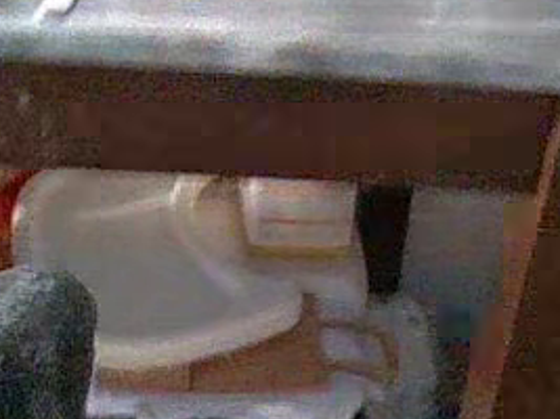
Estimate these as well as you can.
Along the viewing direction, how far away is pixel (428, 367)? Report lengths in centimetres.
105.4 centimetres
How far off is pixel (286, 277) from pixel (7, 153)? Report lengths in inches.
22.4 inches
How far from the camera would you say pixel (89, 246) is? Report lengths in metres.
1.075 metres
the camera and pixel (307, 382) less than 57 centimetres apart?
no
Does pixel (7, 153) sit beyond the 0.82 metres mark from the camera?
no
